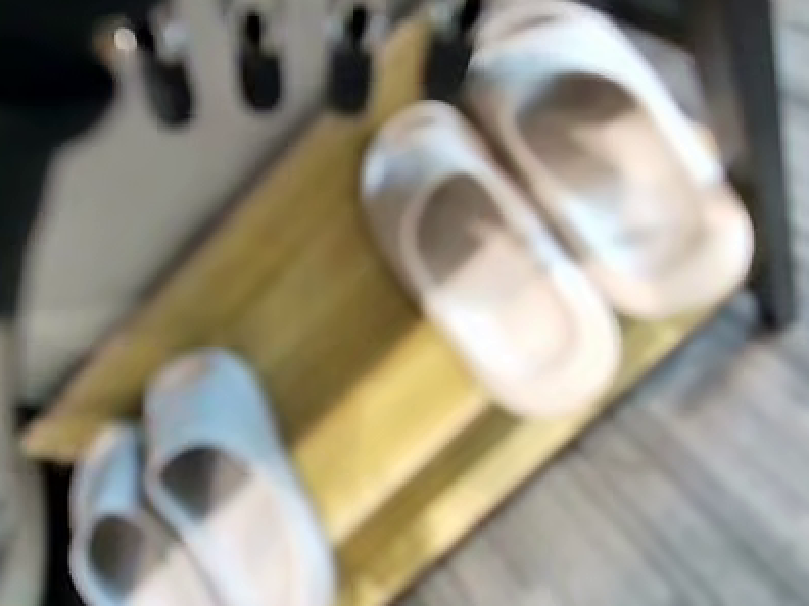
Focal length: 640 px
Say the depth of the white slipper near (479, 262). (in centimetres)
44.0 cm
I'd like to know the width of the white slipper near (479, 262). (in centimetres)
9.9 cm
